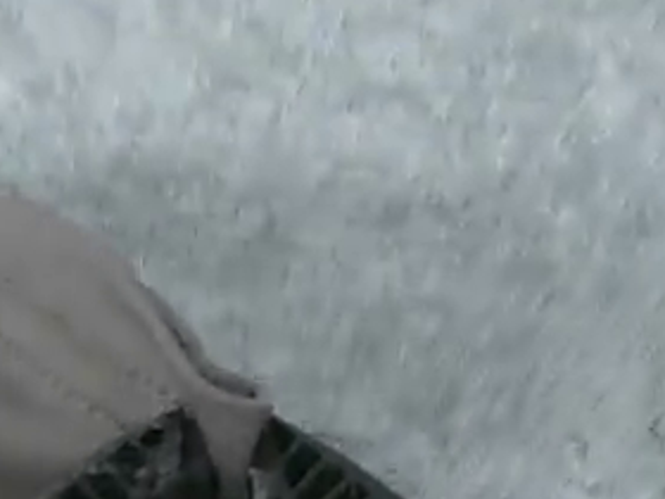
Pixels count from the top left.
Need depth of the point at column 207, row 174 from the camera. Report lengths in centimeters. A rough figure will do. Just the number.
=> 19
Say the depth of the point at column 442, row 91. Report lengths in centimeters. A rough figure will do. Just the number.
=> 19
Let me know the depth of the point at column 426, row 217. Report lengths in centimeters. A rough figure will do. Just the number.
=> 19
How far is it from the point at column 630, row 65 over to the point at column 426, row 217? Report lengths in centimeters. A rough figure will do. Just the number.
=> 4
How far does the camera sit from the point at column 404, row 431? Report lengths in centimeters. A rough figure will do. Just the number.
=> 19
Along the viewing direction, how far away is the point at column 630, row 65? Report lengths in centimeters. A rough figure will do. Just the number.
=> 20
